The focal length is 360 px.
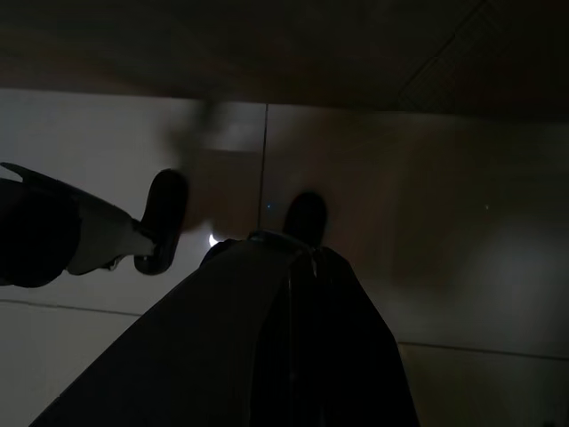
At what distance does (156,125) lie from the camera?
0.608 m

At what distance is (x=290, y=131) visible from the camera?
59.6 centimetres

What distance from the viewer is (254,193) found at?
606mm

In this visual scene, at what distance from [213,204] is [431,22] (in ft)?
1.386

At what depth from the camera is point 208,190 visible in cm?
61.1

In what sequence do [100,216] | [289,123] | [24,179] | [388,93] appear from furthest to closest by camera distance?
[289,123] → [388,93] → [100,216] → [24,179]

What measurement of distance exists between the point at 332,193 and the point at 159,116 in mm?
318

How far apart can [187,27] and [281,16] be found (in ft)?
0.316

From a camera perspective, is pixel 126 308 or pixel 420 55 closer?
pixel 420 55

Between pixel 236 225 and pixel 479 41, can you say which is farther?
pixel 236 225

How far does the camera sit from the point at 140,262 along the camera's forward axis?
23.85 inches

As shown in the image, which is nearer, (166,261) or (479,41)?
(479,41)

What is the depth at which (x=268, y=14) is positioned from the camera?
0.307 m

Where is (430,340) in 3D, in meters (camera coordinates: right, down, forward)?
(0.244, 0.229, 0.604)

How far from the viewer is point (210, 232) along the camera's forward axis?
0.618 m

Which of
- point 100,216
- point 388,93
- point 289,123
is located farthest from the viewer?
point 289,123

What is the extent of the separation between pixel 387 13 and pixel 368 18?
0.051 feet

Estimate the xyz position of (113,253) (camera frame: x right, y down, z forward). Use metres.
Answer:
(-0.220, 0.062, 0.457)

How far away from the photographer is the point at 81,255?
380 millimetres

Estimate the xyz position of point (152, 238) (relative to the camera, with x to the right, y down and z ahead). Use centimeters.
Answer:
(-21.3, 5.4, 57.4)

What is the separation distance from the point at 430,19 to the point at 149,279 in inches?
22.70

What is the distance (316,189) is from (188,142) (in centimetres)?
23.3

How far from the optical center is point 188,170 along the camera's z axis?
617 millimetres
